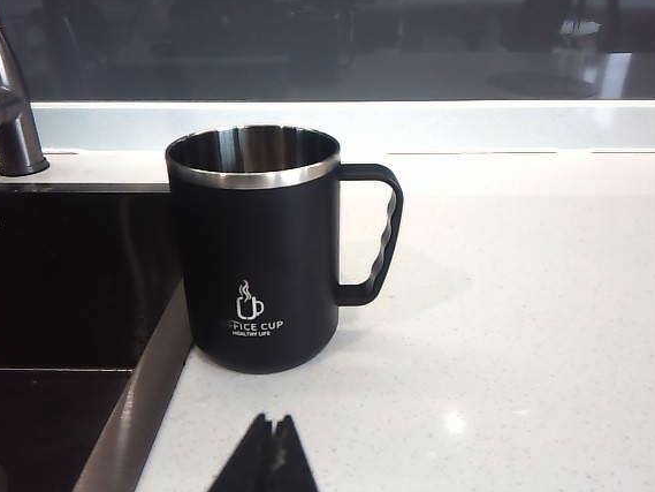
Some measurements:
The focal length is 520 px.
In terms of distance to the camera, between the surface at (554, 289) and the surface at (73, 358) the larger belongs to the surface at (73, 358).
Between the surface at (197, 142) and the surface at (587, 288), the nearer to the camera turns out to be the surface at (197, 142).
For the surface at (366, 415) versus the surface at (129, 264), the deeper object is the surface at (129, 264).
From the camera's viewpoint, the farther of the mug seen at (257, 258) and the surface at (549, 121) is the surface at (549, 121).
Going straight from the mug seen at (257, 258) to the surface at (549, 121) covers 0.477 m.
